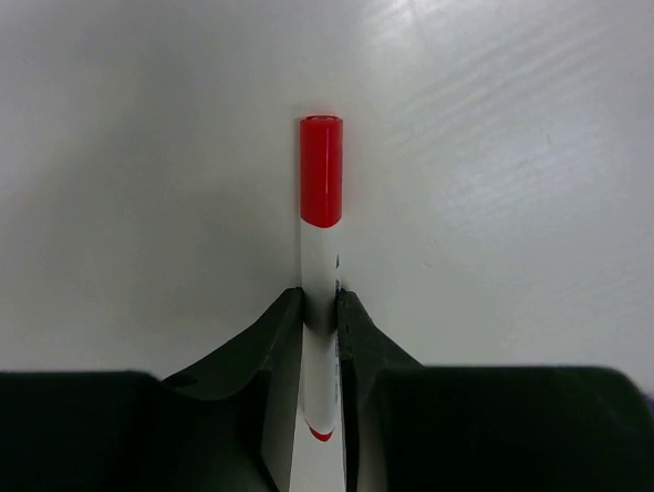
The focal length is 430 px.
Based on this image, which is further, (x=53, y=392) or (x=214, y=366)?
(x=214, y=366)

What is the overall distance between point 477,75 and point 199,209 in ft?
0.292

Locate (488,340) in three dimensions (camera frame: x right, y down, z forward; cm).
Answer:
(6.1, 3.6, 16.1)

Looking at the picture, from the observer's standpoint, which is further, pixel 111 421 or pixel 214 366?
pixel 214 366

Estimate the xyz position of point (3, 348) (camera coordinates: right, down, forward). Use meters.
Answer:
(-0.114, 0.036, 0.154)

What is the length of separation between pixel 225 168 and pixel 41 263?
0.068m

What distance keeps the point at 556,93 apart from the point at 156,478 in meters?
0.131

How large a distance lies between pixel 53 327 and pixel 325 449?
11.6 centimetres

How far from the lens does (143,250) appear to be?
13.8cm

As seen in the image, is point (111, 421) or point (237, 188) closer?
point (111, 421)

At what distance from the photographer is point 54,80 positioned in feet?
0.374

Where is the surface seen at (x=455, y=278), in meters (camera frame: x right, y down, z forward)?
(0.044, 0.011, 0.148)

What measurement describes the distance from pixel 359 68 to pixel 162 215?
0.072 metres

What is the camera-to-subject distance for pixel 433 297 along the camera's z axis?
0.496 feet

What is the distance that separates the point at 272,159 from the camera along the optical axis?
126 mm

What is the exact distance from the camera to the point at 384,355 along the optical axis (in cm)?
8.8

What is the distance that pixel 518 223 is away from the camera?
5.47 inches

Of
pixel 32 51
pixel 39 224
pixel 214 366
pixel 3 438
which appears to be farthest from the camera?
pixel 39 224

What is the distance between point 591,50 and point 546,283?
0.247ft

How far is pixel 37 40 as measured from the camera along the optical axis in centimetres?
10.9

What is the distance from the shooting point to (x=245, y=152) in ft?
0.409

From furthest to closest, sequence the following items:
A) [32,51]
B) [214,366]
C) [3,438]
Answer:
[32,51] > [214,366] > [3,438]

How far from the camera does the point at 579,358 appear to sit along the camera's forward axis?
0.167 m
